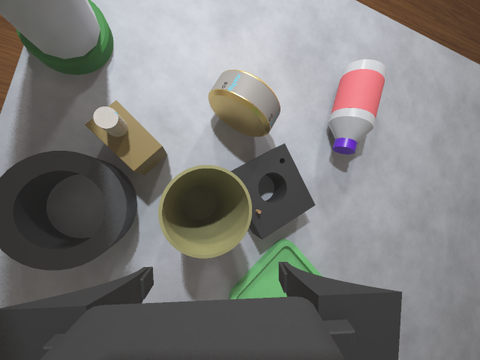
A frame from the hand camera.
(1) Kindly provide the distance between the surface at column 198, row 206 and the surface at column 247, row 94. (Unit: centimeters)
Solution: 14.9 cm
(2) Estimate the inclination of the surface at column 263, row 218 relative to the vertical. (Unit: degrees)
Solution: 90 deg
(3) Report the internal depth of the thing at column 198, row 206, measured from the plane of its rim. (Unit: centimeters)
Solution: 10.8 cm
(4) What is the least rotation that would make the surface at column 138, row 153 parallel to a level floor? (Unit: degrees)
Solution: 0 deg
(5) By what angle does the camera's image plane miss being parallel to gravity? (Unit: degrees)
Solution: 76 deg
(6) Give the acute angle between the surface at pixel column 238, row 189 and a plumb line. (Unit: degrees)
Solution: 6 deg
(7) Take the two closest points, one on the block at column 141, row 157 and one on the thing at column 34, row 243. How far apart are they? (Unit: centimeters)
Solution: 1.6 cm
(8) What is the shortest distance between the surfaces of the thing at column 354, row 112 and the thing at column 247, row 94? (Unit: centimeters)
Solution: 9.3 cm
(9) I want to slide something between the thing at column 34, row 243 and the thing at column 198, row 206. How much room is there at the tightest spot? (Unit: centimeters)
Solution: 4.6 cm
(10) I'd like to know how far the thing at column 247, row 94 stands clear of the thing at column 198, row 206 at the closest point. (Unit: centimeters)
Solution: 7.6 cm
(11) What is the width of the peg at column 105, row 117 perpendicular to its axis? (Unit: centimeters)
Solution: 1.9 cm
